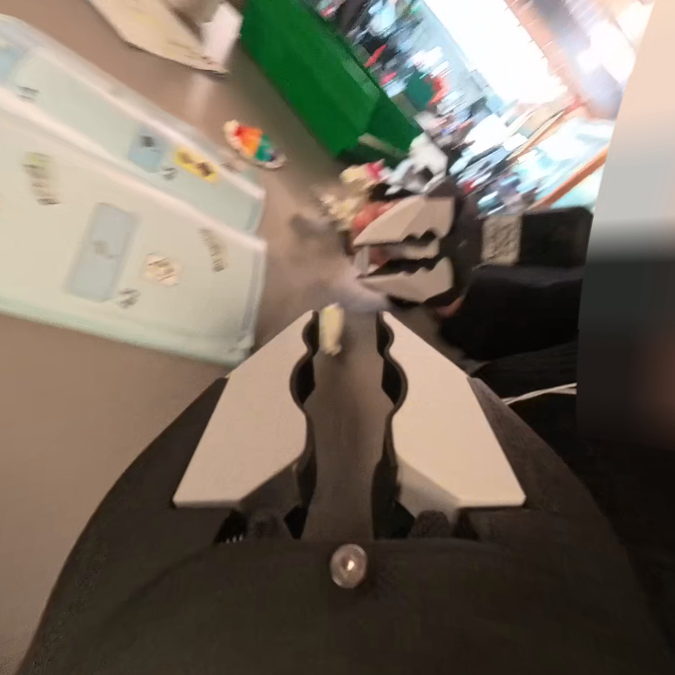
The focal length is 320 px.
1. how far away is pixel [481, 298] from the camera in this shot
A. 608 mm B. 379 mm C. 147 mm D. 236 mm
B
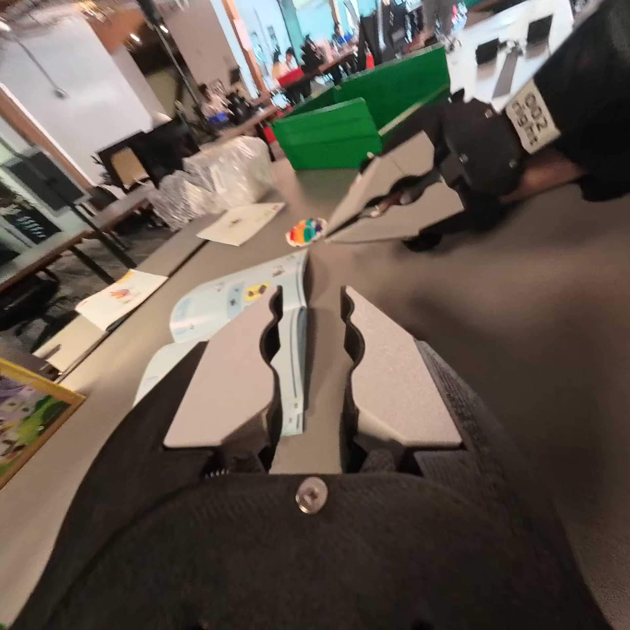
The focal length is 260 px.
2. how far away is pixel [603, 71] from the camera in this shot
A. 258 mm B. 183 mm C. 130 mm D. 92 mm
C
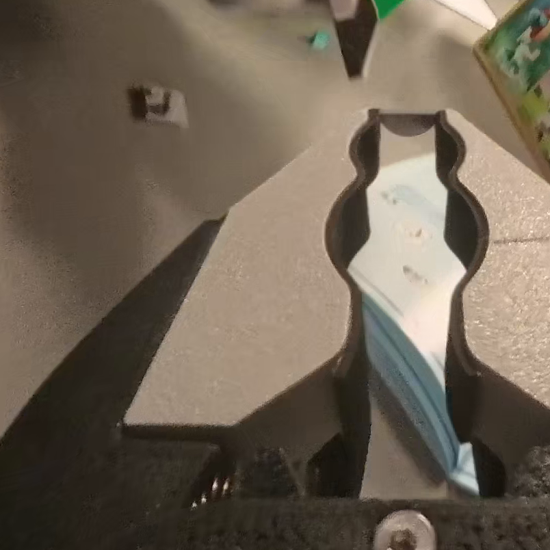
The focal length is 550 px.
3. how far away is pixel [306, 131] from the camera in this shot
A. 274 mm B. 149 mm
A
